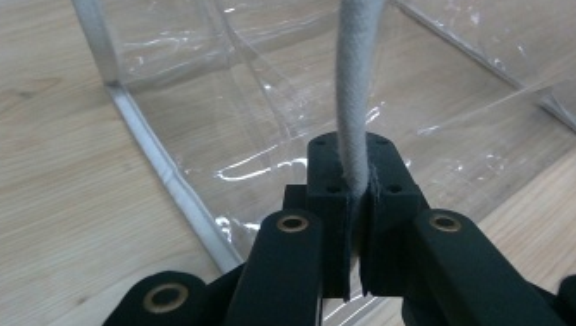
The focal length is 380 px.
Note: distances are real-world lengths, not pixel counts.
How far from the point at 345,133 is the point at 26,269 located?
6.80 inches

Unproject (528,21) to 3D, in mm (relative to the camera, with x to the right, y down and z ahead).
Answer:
(218, -129, 321)

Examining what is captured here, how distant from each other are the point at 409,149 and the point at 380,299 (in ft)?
0.31

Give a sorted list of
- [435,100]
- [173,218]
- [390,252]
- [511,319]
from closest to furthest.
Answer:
[511,319]
[390,252]
[173,218]
[435,100]

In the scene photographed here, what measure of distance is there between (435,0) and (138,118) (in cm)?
27.7

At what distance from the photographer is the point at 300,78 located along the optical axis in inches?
10.33

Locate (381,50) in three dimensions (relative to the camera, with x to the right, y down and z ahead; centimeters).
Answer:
(7.3, -8.8, 28.6)

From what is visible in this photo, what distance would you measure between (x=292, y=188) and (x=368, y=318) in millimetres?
105

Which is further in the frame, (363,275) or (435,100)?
(435,100)

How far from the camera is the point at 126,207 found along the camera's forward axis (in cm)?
19.8

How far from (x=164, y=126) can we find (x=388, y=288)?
0.604 feet

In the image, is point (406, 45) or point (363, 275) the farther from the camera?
point (406, 45)

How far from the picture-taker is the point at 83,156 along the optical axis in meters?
0.22

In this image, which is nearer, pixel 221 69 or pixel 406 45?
pixel 221 69

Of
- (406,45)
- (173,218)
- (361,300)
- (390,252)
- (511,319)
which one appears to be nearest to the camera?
(511,319)

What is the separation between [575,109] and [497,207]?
0.12 metres

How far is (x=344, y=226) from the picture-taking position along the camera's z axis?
8.1cm

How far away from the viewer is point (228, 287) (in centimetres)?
6.8

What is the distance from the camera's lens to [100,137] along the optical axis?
0.22 metres

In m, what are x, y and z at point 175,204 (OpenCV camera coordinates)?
(-0.059, 0.021, 0.200)

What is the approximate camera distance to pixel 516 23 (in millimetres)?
317

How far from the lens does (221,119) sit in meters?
0.24

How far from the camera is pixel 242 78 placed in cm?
26.0
